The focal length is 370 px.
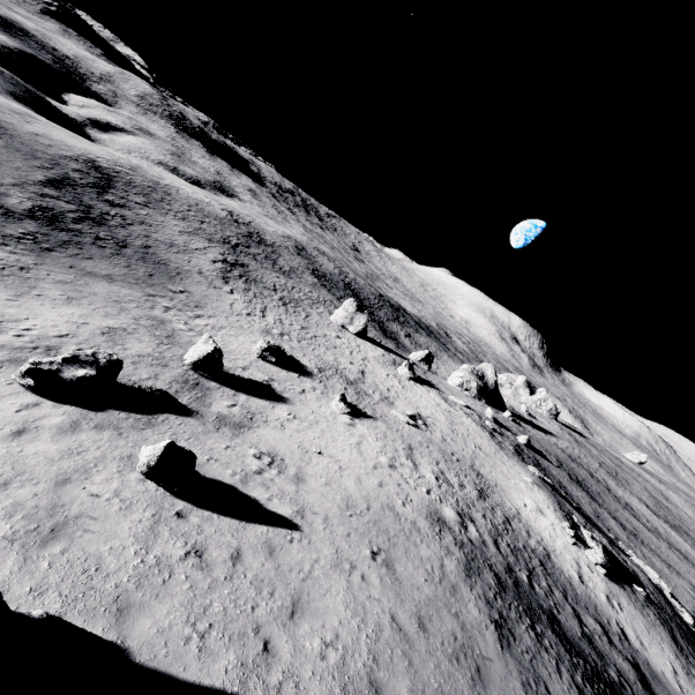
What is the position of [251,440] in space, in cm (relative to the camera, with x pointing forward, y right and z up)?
(1669, -434, -419)

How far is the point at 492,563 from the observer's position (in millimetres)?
16993

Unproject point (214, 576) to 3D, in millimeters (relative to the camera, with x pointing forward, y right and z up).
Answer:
(8991, -3214, -5527)

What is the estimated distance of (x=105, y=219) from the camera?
3833 cm

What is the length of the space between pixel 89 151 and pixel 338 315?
144 ft

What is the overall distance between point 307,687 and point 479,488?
20.3 meters

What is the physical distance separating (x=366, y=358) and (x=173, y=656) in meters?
41.1

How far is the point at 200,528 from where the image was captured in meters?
10.2

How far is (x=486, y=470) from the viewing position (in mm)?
29675

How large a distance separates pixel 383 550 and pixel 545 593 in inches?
393

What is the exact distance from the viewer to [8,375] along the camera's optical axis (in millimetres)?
13247

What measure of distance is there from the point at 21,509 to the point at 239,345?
75.3 ft

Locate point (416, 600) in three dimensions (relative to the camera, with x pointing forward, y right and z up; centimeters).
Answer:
(1181, 216, -795)

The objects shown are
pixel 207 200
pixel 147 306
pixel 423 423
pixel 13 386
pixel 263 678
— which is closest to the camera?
pixel 263 678

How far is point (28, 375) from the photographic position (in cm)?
1268

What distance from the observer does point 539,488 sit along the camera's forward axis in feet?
100

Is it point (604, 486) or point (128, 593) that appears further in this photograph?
point (604, 486)

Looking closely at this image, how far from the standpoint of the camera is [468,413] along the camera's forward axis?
149 ft

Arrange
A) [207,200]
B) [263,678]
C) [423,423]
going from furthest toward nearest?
[207,200] → [423,423] → [263,678]

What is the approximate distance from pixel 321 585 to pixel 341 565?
1262 millimetres

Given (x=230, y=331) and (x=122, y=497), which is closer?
(x=122, y=497)

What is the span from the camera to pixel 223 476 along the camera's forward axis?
515 inches

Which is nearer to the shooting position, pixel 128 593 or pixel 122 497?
pixel 128 593
